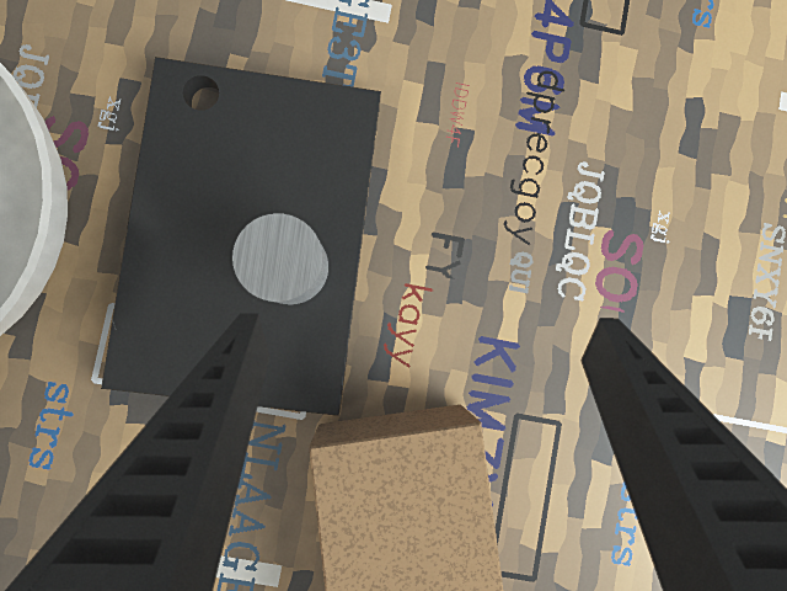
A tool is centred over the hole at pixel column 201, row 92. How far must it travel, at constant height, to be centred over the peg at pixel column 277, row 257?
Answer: Approximately 8.5 centimeters
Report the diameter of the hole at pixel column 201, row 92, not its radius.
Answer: Approximately 1.5 centimeters
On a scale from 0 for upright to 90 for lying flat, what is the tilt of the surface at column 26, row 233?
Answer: Approximately 83°
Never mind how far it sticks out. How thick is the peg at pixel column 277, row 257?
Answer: Approximately 3.3 centimeters
